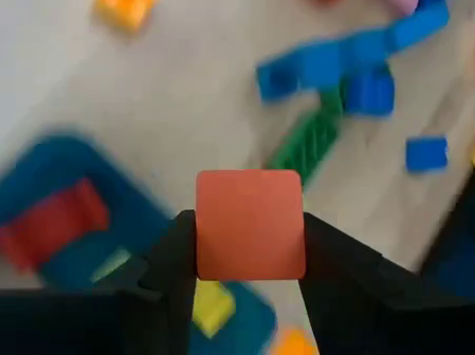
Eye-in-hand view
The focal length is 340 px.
From the camera, which is not to the right of the other, the blue block @ (x=426, y=148) or the small red block @ (x=250, y=200)?
Answer:
the small red block
Which way should the wrist shift in the image, right or left, to go from hovering above the small red block @ (x=250, y=200) to hovering above the blue block @ (x=426, y=148)?
Answer:
right
